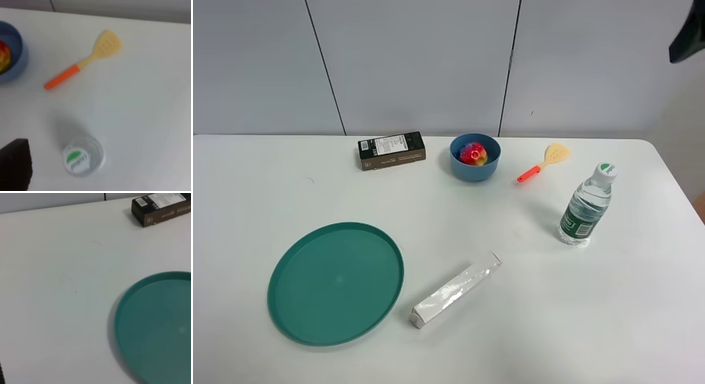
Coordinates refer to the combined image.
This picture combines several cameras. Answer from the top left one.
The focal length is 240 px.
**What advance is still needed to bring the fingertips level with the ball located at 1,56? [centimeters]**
34.9 cm

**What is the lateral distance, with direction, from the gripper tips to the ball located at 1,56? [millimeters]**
left 224 mm

